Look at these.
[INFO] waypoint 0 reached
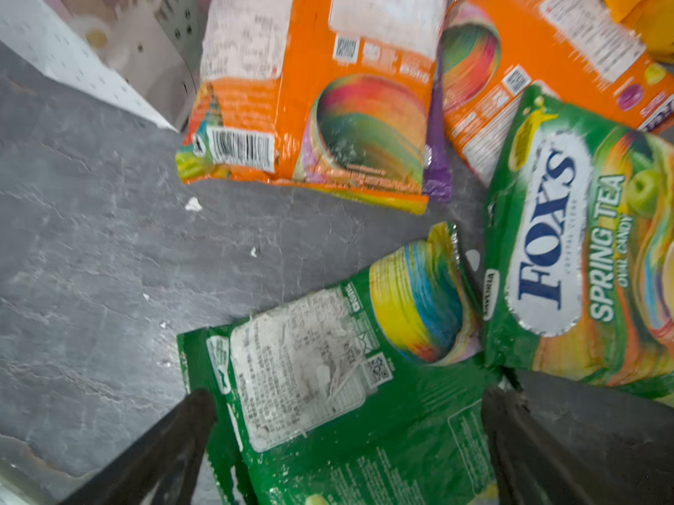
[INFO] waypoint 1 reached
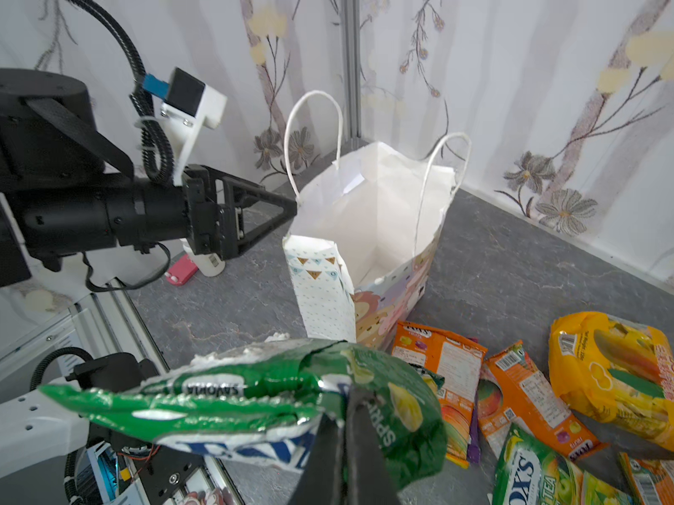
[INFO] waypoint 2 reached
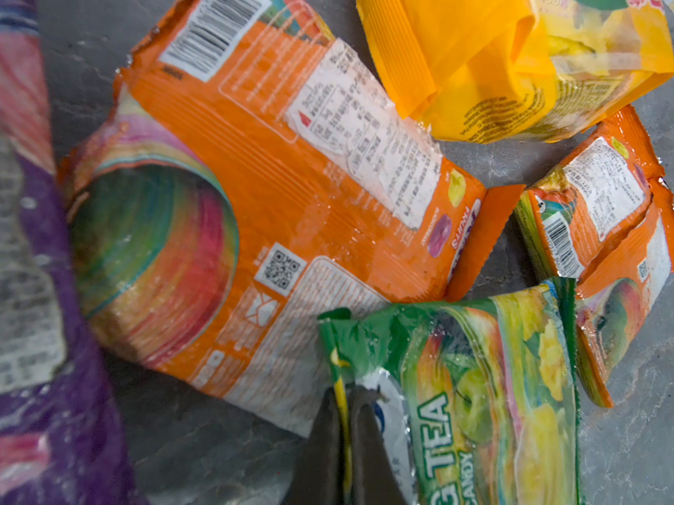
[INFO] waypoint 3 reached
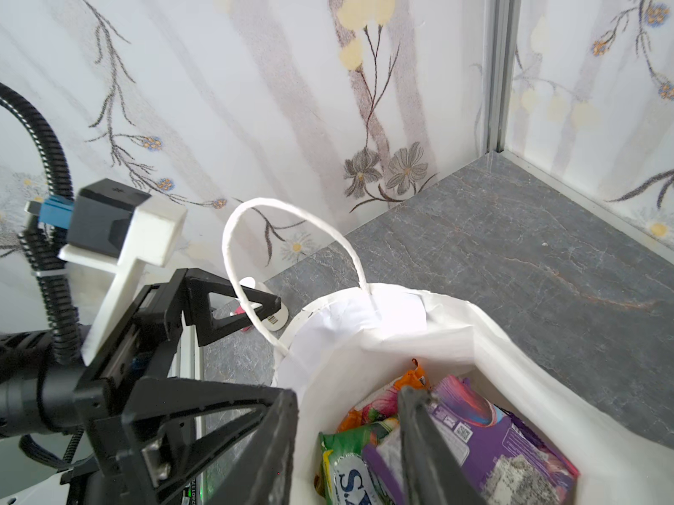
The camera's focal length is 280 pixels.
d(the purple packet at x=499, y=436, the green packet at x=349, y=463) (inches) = 4.9
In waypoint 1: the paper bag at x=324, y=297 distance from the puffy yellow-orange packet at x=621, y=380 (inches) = 16.5
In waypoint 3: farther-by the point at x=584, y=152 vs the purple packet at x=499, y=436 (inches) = 8.9
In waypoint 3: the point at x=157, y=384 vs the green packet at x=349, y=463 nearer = point at x=157, y=384
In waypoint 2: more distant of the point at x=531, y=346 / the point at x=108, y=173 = point at x=531, y=346
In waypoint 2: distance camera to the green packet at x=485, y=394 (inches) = 4.1
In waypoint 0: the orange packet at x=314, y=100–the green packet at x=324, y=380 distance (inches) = 5.0
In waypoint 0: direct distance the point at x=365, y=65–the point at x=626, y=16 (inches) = 6.5
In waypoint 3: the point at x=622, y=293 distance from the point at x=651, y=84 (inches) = 9.9
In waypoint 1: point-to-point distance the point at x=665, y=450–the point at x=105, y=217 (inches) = 27.8
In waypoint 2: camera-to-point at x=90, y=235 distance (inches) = 2.8
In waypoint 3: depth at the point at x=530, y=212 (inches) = 19.1
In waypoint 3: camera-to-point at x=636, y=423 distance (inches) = 12.0
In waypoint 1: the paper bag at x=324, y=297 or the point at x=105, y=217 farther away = paper bag at x=324, y=297
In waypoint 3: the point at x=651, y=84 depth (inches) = 13.3
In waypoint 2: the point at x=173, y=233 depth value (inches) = 3.0
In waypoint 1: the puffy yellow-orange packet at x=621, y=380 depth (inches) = 15.1
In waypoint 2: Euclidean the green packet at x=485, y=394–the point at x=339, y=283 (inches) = 2.6
